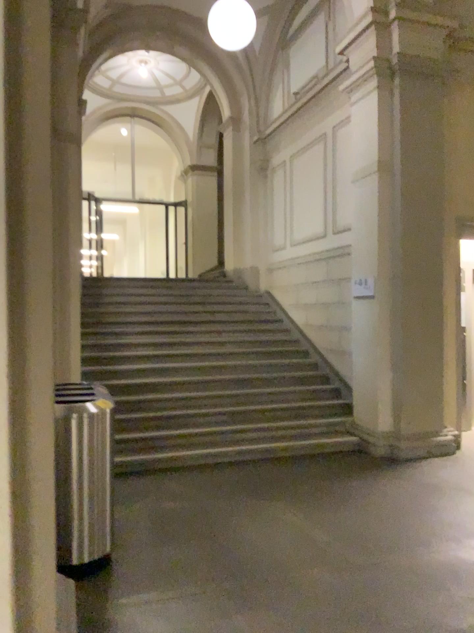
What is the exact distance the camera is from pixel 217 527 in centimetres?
384

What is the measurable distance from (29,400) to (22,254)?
0.57 m

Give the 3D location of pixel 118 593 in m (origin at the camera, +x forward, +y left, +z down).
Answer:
(2.94, 0.66, 1.55)

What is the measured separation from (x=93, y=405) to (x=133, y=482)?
1948 mm

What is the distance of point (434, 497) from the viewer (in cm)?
443

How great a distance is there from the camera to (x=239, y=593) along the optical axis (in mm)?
2920

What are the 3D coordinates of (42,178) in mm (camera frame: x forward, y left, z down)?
(2080, 769, -535)

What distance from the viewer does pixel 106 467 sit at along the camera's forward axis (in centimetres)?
326

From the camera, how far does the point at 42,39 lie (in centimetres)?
208

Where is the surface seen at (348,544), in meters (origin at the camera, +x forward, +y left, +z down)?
(3.54, -0.73, 1.53)

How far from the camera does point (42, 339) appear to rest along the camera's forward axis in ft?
6.84

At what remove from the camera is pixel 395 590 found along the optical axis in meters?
2.95

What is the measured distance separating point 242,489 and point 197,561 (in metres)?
1.37

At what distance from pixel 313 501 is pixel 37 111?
352 cm

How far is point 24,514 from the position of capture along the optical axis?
2.09m

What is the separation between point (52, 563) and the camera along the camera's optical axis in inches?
83.6
